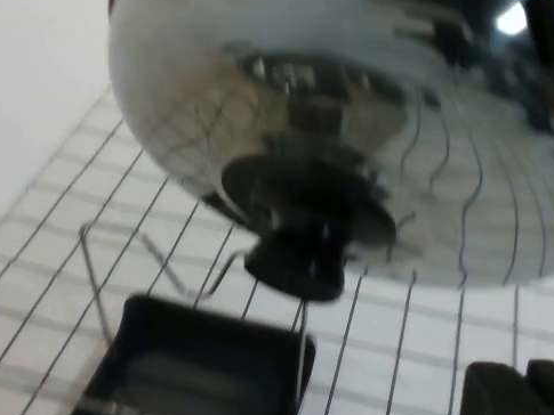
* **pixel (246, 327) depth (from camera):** 21.3 inches
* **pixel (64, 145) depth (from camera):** 29.3 inches
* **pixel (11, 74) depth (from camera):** 25.5 inches
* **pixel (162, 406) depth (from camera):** 19.8 inches
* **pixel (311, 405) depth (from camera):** 19.7 inches
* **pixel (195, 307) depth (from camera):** 21.5 inches
